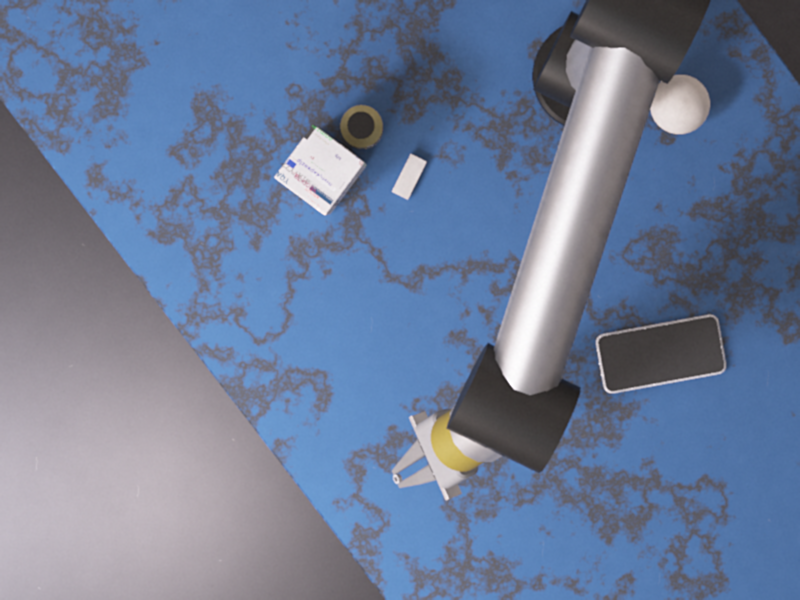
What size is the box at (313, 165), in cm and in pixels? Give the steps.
Physical size ≈ 7.0 cm
Endpoints: (294, 151), (347, 190)
Size in the image = √((347 − 294)² + (190 − 151)²) = 66 px
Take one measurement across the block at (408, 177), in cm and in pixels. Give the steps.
Physical size ≈ 4.5 cm
Endpoints: (400, 194), (418, 158)
Size in the image = √((418 − 400)² + (194 − 158)²) = 40 px
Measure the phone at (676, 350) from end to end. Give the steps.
Physical size ≈ 14.0 cm
Endpoints: (600, 364), (721, 342)
Size in the image = √((721 − 600)² + (364 − 342)²) = 123 px
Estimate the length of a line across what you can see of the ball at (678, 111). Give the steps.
Physical size ≈ 6.4 cm
Endpoints: (672, 132), (690, 77)
Size in the image = √((690 − 672)² + (132 − 77)²) = 58 px
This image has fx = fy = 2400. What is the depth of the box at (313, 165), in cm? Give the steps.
Depth = focal length × physical size / size in the image = 2400 × 7.0 / 66 = 254.5 cm
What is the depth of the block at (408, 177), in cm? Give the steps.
Depth = focal length × physical size / size in the image = 2400 × 4.5 / 40 = 270.0 cm
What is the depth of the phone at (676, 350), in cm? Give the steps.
Depth = focal length × physical size / size in the image = 2400 × 14.0 / 123 = 273.2 cm
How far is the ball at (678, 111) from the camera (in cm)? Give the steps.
Depth = focal length × physical size / size in the image = 2400 × 6.4 / 58 = 264.8 cm
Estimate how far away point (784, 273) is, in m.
2.740
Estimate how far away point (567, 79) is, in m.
2.585
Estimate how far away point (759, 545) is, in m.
2.752
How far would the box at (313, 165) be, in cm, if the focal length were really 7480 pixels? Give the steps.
Depth = focal length × physical size / size in the image = 7480 × 7.0 / 66 = 793.3 cm
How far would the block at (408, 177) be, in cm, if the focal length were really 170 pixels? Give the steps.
Depth = focal length × physical size / size in the image = 170 × 4.5 / 40 = 19.1 cm
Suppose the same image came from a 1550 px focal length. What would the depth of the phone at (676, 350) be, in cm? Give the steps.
Depth = focal length × physical size / size in the image = 1550 × 14.0 / 123 = 176.4 cm
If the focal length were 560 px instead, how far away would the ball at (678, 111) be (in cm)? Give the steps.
Depth = focal length × physical size / size in the image = 560 × 6.4 / 58 = 61.8 cm
